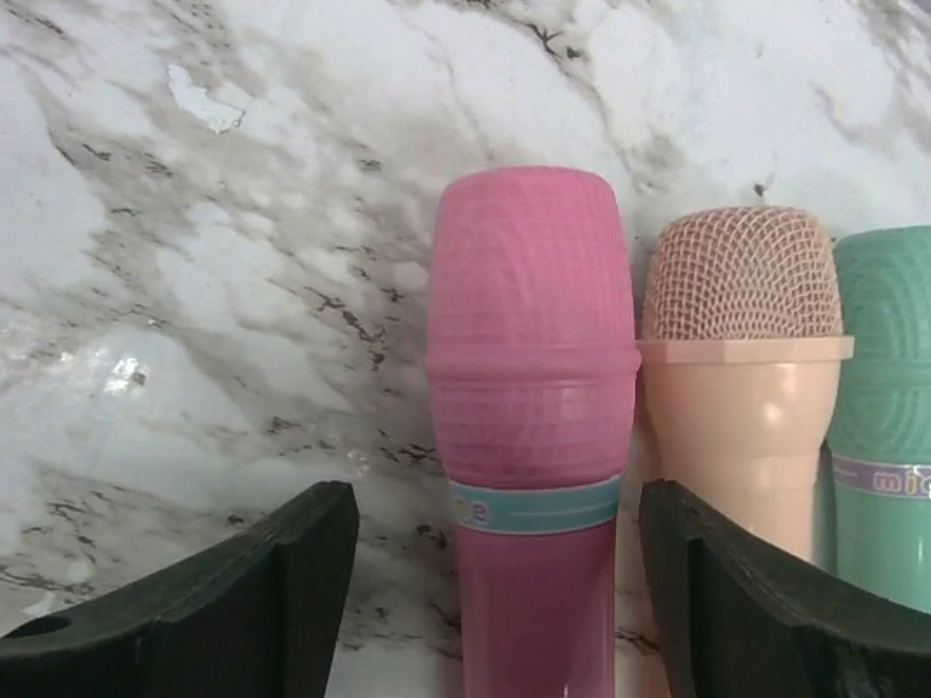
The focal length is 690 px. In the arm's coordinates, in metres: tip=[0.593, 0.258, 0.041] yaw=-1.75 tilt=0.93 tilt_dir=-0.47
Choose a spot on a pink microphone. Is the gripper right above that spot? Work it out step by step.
Pink microphone: at (533, 359)
Going straight down, the gripper lands at: (497, 496)
Offset right in the picture ≈ -0.003 m
Offset up in the picture ≈ 0.028 m
Picture right, in the arm's axes = (cos(yaw), sin(yaw)) = (cos(-1.75), sin(-1.75)) = (-0.178, -0.984)
Picture up, in the arm's axes = (-sin(yaw), cos(yaw)) = (0.984, -0.178)
Move = offset right × picture right + offset up × picture up = -0.003 × (-0.178, -0.984) + 0.028 × (0.984, -0.178) = (0.028, -0.002) m
Goal = tip + move = (0.593, 0.258) + (0.028, -0.002) = (0.621, 0.256) m
Distance to move = √(0.028² + (-0.002)²) = 0.028 m
Lined up (within 0.02 m)? 0.028 ≥ 0.02, so no
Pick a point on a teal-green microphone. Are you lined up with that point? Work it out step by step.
Teal-green microphone: at (921, 380)
Going straight down, the gripper lands at: (497, 496)
Offset right in the picture ≈ 0.107 m
Offset up in the picture ≈ 0.026 m
Picture right, in the arm's axes = (cos(yaw), sin(yaw)) = (cos(-1.75), sin(-1.75)) = (-0.178, -0.984)
Picture up, in the arm's axes = (-sin(yaw), cos(yaw)) = (0.984, -0.178)
Move = offset right × picture right + offset up × picture up = 0.107 × (-0.178, -0.984) + 0.026 × (0.984, -0.178) = (0.007, -0.110) m
Goal = tip + move = (0.593, 0.258) + (0.007, -0.110) = (0.600, 0.148) m
Distance to move = √(0.007² + (-0.110)²) = 0.110 m
Lined up (within 0.02 m)? 0.110 ≥ 0.02, so no
